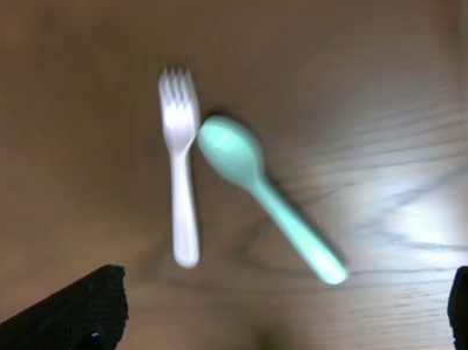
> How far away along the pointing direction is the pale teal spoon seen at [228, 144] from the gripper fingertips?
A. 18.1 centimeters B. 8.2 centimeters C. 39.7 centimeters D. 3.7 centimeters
A.
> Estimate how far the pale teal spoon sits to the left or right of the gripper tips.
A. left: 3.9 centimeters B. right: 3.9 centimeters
A.
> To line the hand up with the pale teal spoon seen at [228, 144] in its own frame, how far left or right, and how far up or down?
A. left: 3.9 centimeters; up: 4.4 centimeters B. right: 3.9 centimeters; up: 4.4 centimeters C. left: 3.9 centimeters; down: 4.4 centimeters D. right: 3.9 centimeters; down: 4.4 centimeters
C.
